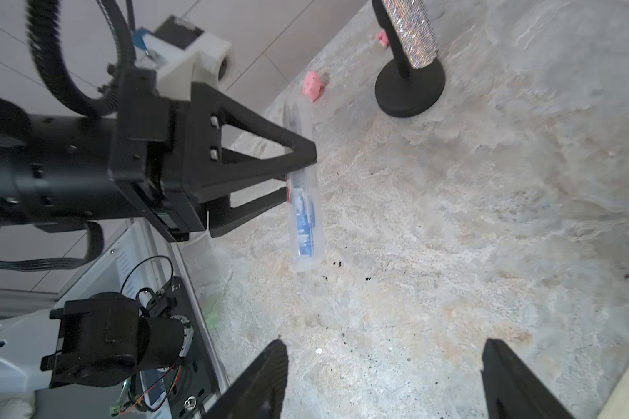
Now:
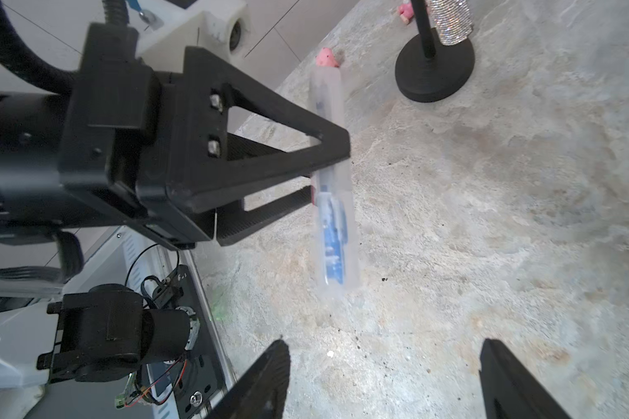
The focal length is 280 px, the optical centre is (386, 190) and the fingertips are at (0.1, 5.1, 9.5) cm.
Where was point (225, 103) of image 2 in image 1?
[220, 123]
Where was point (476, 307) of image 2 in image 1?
[450, 298]
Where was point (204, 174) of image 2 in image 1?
[208, 172]
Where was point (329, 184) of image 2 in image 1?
[301, 183]
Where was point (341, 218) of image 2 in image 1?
[310, 207]
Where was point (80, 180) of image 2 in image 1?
[125, 176]
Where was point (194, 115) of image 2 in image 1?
[199, 132]
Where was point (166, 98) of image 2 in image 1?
[179, 119]
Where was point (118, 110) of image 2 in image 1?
[148, 128]
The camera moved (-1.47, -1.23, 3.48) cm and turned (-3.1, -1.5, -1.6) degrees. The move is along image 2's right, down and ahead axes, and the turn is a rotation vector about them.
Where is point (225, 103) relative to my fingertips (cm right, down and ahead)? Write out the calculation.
Same point in image 1: (220, 123)
Lens distortion: small
Without the rotation = (220, 123) rotated by (3.1, 1.5, 1.6) degrees = (230, 103)
Parallax in x = 230 - 225 = 5 px, too small to triangulate
Depth ≈ 12.9 cm
Right of the camera ≈ -7.4 cm
Down from the camera ≈ -3.7 cm
From the fingertips = (right, down, depth) - fingertips = (-7.4, -3.7, 12.9) - (0.1, 5.1, 9.5) = (-7.5, -8.8, 3.4) cm
Between the fingers? no
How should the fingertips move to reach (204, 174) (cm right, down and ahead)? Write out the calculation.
Same point in image 1: (208, 172)
Lens distortion: small, but non-square pixels can throw off triangulation
Depth ≈ 11.2 cm
Right of the camera = (x - centre x) * depth / focal length = (204 - 386) * 11.2 / 280 = -7.3 cm
Down from the camera = (y - centre y) * depth / focal length = (174 - 190) * 11.2 / 280 = -0.6 cm
From the fingertips = (right, down, depth) - fingertips = (-7.3, -0.6, 11.2) - (0.1, 5.1, 9.5) = (-7.4, -5.7, 1.7) cm
Between the fingers? no
